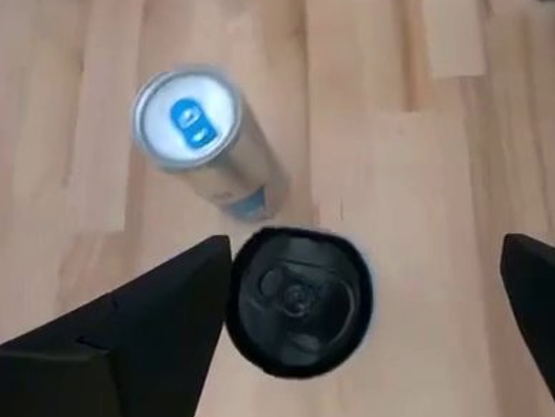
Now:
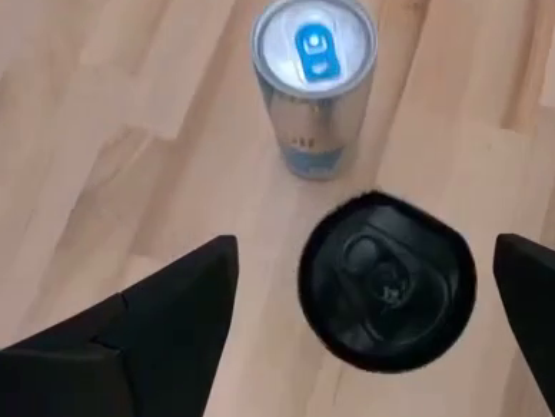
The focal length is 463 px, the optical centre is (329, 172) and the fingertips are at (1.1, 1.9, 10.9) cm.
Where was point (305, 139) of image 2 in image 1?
[223, 194]
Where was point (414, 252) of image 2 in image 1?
[317, 267]
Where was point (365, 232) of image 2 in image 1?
[269, 264]
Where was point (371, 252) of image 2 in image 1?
[277, 280]
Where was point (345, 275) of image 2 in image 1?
[263, 304]
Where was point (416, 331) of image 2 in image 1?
[336, 331]
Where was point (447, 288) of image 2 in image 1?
[351, 290]
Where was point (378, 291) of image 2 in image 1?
[292, 309]
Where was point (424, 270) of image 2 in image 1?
[329, 279]
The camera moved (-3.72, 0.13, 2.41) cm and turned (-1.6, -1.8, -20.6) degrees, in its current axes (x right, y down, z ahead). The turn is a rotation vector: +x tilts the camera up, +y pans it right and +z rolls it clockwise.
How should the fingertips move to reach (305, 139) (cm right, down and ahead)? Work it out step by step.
Match in image 1: (223, 194)
Lens distortion: small
Without the rotation = (223, 194) rotated by (1.6, 1.8, 20.6) degrees = (239, 145)
Disparity in x = 239 - 305 = -66 px
Pixels from centre = 239 - 329 = -90 px
Depth = (focal length * move right - pixels from centre * move ahead) / disparity = (463 * (-3.72) - (-90) * 2.41) / (-66) = (-1722.36 - (-216.9)) / (-66) = -1505.46 / (-66) = 22.8 cm
Right of the camera = (x - centre x) * depth / focal length = (305 - 329) * 22.8 / 463 = -1.2 cm
Down from the camera = (y - centre y) * depth / focal length = (139 - 172) * 22.8 / 463 = -1.6 cm
From the fingertips = (right, down, depth) - fingertips = (-1.2, -1.6, 22.8) - (1.1, 1.9, 10.9) = (-2.3, -3.5, 11.9) cm
Between the fingers? no
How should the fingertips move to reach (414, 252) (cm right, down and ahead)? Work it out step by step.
Match in image 1: (317, 267)
Lens distortion: small
Without the rotation = (317, 267) rotated by (1.6, 1.8, 20.6) degrees = (301, 246)
Disparity in x = 301 - 414 = -113 px
Pixels from centre = 301 - 329 = -28 px
Depth = (focal length * move right - pixels from centre * move ahead) / disparity = (463 * (-3.72) - (-28) * 2.41) / (-113) = (-1722.36 - (-67.48)) / (-113) = -1654.88 / (-113) = 14.6 cm
Right of the camera = (x - centre x) * depth / focal length = (414 - 329) * 14.6 / 463 = 2.7 cm
Down from the camera = (y - centre y) * depth / focal length = (252 - 172) * 14.6 / 463 = 2.5 cm
From the fingertips = (right, down, depth) - fingertips = (2.7, 2.5, 14.6) - (1.1, 1.9, 10.9) = (1.6, 0.6, 3.7) cm
Between the fingers? no
